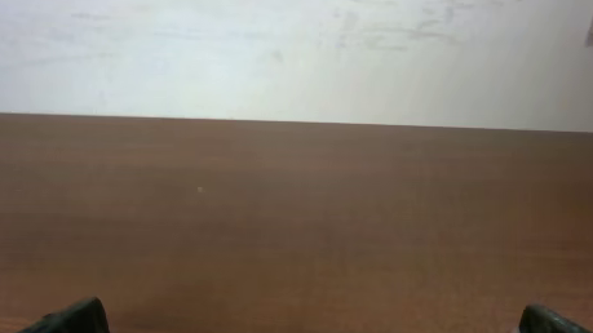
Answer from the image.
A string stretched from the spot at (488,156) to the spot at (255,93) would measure thirty-three centimetres.
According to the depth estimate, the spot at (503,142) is fifty-seven centimetres from the camera.
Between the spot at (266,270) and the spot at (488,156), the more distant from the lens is the spot at (488,156).
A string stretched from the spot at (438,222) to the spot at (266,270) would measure eighteen centimetres.
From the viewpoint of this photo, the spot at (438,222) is forty-one centimetres away.
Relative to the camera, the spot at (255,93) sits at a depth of sixty-two centimetres.
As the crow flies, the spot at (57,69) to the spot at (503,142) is sixty-five centimetres.
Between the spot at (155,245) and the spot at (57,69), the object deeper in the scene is the spot at (57,69).
